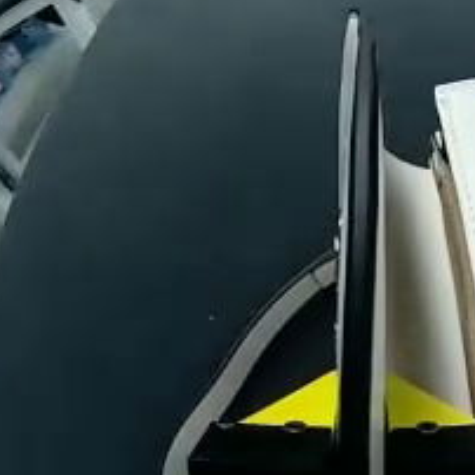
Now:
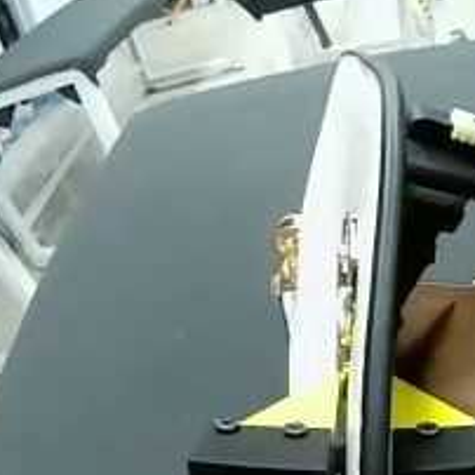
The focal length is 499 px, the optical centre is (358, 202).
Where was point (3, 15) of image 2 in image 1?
out of view
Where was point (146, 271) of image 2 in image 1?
[137, 145]
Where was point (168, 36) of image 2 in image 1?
out of view
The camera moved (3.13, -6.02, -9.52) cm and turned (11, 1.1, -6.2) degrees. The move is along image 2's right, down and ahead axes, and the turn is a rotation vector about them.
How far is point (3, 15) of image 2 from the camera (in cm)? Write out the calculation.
Match in image 1: out of view, so can't triangulate
Depth ≈ 348.4 cm
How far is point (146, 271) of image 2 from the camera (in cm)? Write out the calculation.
Match in image 1: (137, 145)
Lens distortion: too large to triangulate
Depth ≈ 44.5 cm
